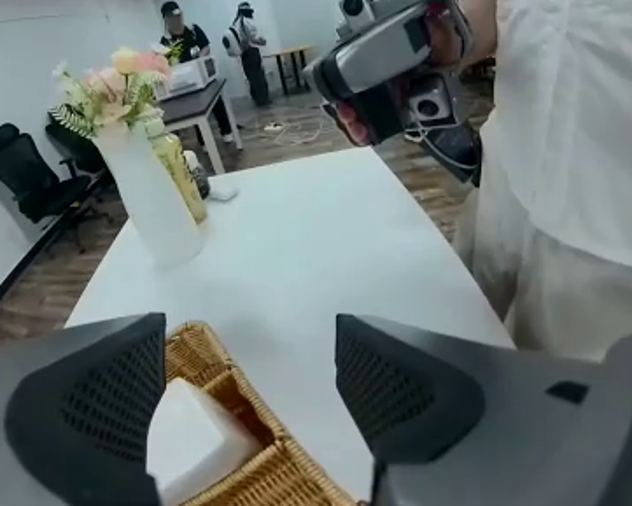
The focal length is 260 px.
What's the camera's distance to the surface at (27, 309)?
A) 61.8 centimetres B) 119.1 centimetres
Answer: B
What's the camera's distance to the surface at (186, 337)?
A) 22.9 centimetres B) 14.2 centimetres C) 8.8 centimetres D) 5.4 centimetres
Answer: A
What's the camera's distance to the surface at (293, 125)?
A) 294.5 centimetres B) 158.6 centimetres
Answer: A
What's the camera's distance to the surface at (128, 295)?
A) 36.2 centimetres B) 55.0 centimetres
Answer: A
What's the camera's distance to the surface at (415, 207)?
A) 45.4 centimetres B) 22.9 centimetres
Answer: A
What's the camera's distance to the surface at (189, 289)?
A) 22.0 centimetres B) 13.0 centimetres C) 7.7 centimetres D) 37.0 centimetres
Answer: D
